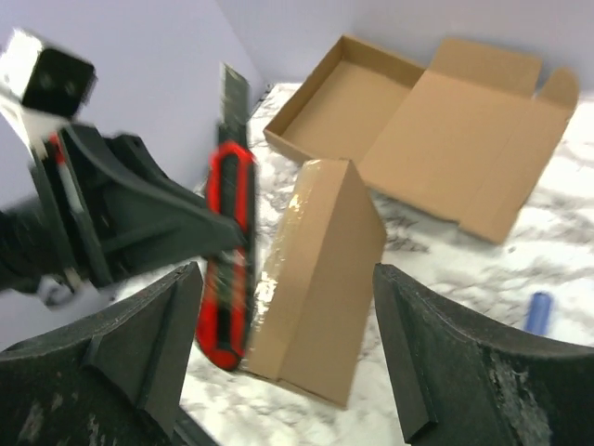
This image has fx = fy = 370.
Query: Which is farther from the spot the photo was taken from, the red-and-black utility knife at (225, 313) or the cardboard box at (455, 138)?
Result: the cardboard box
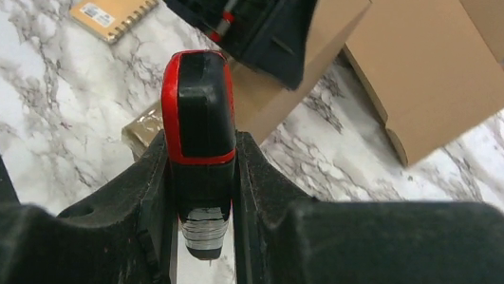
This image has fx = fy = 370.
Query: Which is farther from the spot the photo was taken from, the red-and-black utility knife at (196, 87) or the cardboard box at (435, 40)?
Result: the cardboard box
